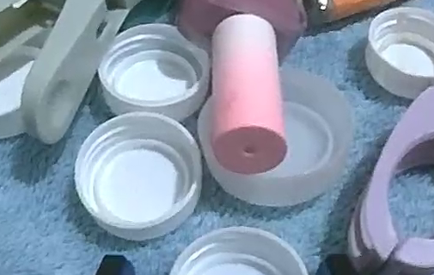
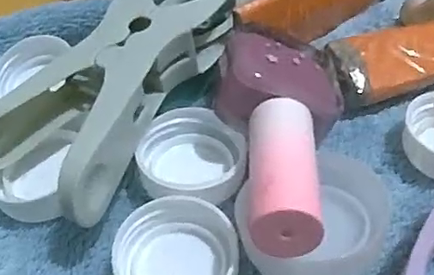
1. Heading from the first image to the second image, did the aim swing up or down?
up
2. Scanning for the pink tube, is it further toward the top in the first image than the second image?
yes
